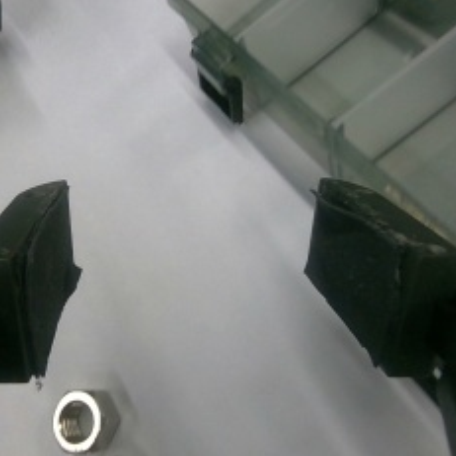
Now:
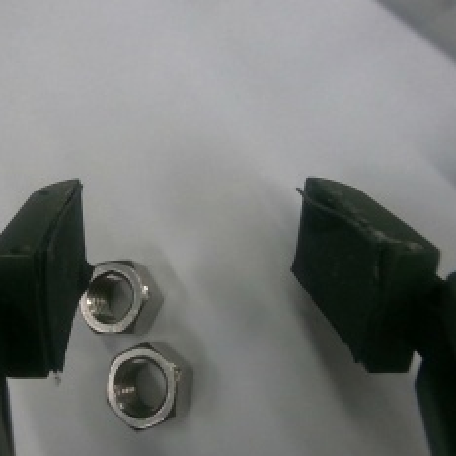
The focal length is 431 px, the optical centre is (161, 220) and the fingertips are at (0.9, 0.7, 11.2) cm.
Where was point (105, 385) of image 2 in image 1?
out of view
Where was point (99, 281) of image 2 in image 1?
[68, 406]
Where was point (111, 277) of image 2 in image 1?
[77, 404]
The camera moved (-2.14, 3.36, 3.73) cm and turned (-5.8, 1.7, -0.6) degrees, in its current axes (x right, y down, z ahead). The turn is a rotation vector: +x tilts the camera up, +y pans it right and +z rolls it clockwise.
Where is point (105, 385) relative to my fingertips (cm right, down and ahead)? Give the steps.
Same point in image 1: out of view, so can't triangulate
Depth by eye ~ 12.5 cm
Right of the camera = (x - centre x) * depth / focal length = (105 - 161) * 12.5 / 431 = -1.6 cm
Down from the camera = (y - centre y) * depth / focal length = (385 - 220) * 12.5 / 431 = 4.8 cm
From the fingertips = (right, down, depth) - fingertips = (-1.6, 4.8, 12.5) - (0.9, 0.7, 11.2) = (-2.5, 4.1, 1.3) cm
Between the fingers? no
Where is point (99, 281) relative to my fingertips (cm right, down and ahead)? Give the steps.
Same point in image 1: (68, 406)
Lens distortion: small
Corrected for the turn = (68, 406) rotated by (5.8, -1.7, 0.6) degrees = (57, 356)
Shift in y = 356 - 281 = 75 px
Pixels from centre = 356 - 220 = 136 px
Depth = (focal length * move down - pixels from centre * move ahead) / shift = (431 * 3.36 - 136 * 3.73) / 75 = (1448.16 - 507.28) / 75 = 940.88 / 75 = 12.5 cm
Right of the camera = (x - centre x) * depth / focal length = (99 - 161) * 12.5 / 431 = -1.8 cm
Down from the camera = (y - centre y) * depth / focal length = (281 - 220) * 12.5 / 431 = 1.8 cm
From the fingertips = (right, down, depth) - fingertips = (-1.8, 1.8, 12.5) - (0.9, 0.7, 11.2) = (-2.7, 1.1, 1.3) cm
Between the fingers? maybe
